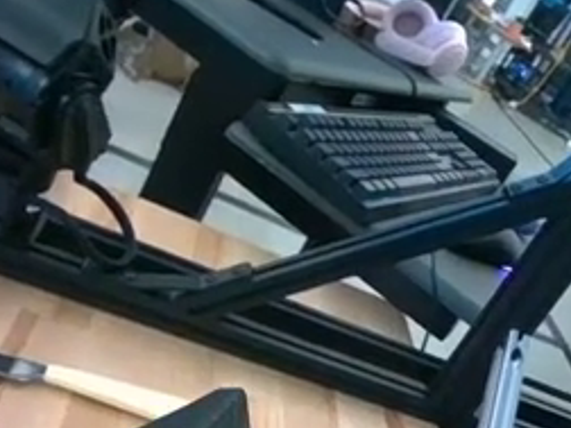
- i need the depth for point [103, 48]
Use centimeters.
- The camera is 48.1 centimeters from point [103, 48].
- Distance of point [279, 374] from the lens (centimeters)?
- About 54.6 centimeters.
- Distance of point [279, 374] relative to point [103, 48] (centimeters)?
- It's about 24.6 centimeters.
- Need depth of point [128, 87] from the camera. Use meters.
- Its depth is about 3.245 meters.
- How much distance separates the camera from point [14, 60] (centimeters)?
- Its depth is about 45.5 centimeters.
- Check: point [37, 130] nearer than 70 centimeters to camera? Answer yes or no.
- yes
